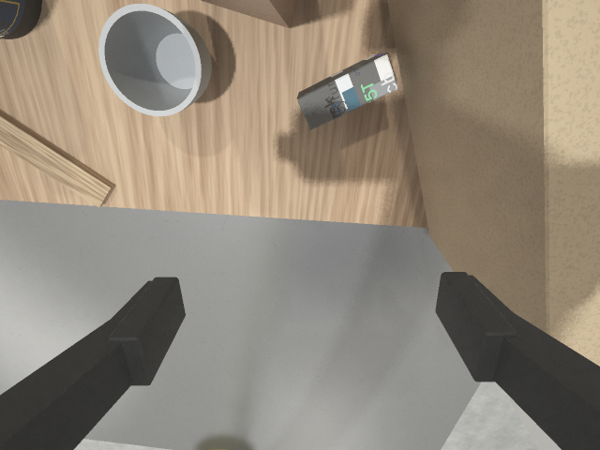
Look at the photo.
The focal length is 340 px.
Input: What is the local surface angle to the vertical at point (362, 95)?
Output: 90°
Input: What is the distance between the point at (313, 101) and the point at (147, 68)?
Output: 117 mm
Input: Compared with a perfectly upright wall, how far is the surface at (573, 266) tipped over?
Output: 90°
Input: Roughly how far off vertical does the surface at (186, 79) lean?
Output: 90°
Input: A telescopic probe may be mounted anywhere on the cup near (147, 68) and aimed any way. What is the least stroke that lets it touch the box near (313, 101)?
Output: 55 mm
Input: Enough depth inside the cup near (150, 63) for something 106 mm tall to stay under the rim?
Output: no
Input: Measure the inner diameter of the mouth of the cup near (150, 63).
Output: 50 mm
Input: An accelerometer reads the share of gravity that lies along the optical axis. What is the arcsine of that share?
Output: 63°
